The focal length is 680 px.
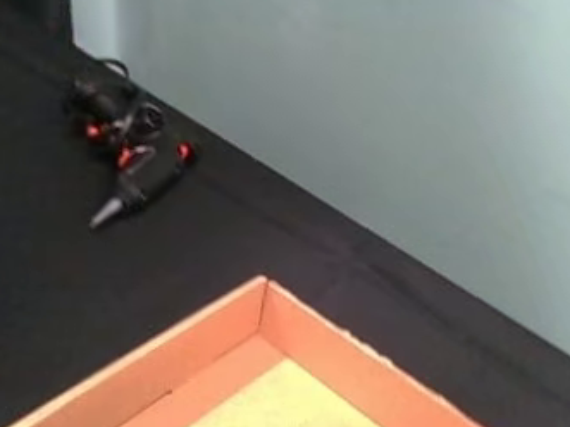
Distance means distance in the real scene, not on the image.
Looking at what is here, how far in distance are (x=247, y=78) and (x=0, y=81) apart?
0.408m

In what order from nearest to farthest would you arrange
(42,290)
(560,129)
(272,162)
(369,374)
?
(369,374) → (42,290) → (560,129) → (272,162)

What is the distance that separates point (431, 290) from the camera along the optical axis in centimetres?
44.3

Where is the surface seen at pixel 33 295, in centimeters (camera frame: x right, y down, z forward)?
(-14.4, 4.7, 38.0)

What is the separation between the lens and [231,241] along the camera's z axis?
1.481 ft

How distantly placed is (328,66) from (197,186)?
0.382 metres

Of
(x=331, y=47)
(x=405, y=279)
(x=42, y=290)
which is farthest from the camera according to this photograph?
(x=331, y=47)

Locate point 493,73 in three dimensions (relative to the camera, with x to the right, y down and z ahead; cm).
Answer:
(20.4, -13.8, 68.3)

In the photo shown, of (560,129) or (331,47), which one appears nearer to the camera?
(560,129)

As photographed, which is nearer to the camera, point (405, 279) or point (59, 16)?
point (405, 279)

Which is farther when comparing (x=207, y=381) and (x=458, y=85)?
(x=458, y=85)

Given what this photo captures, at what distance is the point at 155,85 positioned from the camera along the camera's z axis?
108.5 centimetres

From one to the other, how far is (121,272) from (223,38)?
59.7 centimetres

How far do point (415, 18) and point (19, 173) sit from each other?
17.47 inches

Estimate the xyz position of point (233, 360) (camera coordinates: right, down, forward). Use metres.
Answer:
(-0.028, 0.080, 0.363)

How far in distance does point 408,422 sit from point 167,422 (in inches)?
4.64

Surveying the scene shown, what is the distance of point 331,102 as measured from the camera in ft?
2.756

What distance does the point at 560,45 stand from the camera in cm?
63.0

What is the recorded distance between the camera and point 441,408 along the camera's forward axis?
0.316m

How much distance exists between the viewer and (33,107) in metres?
0.552

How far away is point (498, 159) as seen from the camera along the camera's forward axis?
0.710 m

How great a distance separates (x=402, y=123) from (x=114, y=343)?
1.653 ft

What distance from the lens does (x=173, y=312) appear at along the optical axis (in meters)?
0.388
